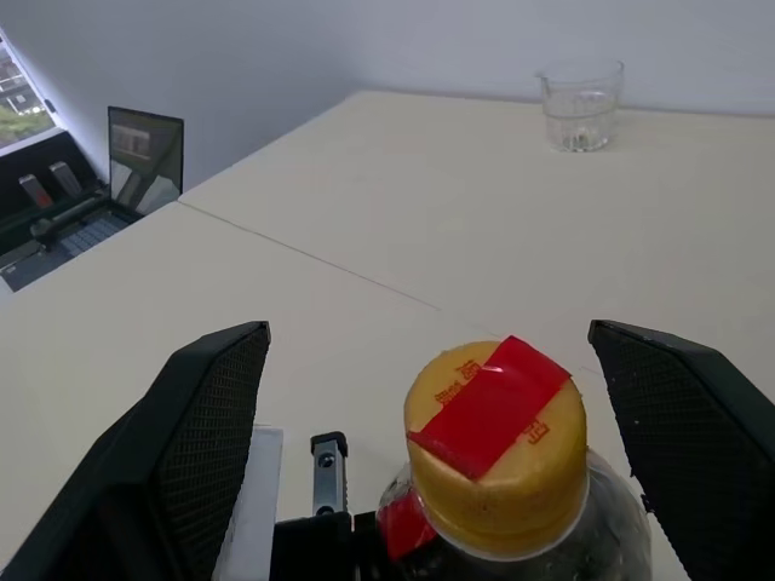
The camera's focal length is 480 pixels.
> the red label strip at (477, 426), width
Use a full sentence.
A grasp on the red label strip at (477, 426) requires a jaw opening of about 0.012 metres.
> The red label strip at (477, 426) — depth? Use a full sentence.
Measured from the camera, the red label strip at (477, 426) is 0.081 metres away.
